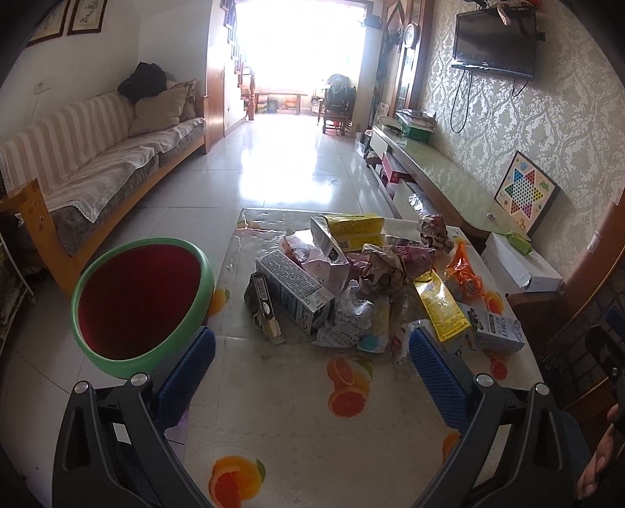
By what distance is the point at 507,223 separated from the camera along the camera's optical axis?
736mm

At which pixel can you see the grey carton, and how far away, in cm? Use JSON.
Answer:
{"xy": [295, 289], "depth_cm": 28.0}

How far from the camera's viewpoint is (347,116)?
2759mm

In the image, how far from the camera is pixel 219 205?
1.317m

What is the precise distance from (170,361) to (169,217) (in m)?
1.389

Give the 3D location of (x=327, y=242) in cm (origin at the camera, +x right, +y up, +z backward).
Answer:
(2.0, 2.9, -33.6)

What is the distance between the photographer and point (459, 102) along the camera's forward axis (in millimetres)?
1093

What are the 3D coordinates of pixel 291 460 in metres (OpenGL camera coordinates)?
(-0.022, -0.195, -0.178)

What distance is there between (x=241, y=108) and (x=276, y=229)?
359.3cm

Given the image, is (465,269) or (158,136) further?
(158,136)

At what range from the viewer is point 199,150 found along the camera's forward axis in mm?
1999

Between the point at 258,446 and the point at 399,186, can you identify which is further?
the point at 399,186

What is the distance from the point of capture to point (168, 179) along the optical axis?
1.550 meters

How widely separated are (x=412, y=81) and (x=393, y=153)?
952 mm

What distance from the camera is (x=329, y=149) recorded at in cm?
233.9

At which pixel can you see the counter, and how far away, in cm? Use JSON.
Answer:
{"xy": [297, 422], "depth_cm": 21.1}

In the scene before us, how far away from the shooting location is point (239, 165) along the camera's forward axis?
179.9cm

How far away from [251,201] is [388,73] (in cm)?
241.8

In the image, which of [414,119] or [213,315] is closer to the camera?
[213,315]
